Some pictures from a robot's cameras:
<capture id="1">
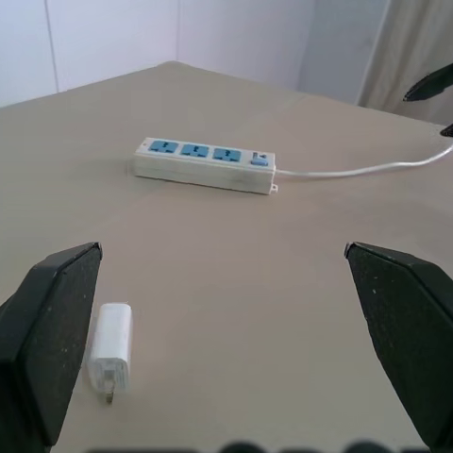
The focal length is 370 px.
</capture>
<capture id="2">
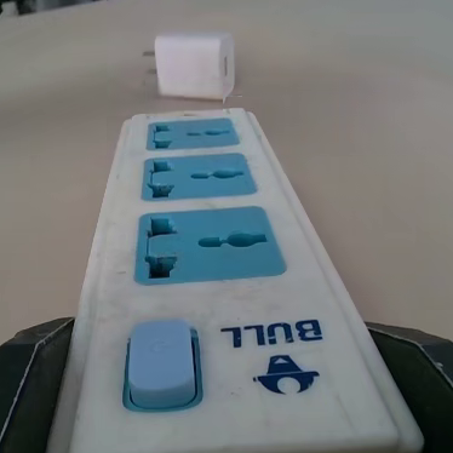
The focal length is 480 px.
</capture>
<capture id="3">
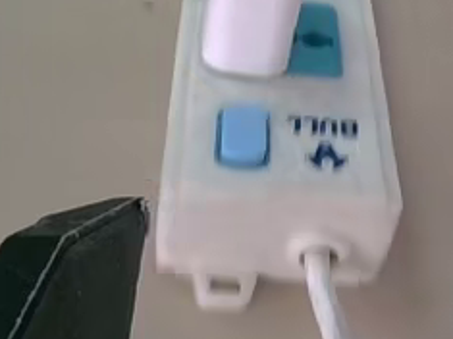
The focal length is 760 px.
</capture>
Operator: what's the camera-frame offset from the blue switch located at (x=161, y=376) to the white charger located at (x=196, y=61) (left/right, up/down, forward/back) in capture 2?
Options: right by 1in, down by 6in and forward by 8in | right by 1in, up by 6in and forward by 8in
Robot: right by 1in, up by 6in and forward by 8in
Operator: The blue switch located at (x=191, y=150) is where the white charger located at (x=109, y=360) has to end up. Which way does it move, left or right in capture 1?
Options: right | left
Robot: right
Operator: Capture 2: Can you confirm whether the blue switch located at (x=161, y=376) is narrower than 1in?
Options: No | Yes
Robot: Yes
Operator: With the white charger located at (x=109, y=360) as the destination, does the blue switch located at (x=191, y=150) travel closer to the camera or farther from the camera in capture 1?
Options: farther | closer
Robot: closer
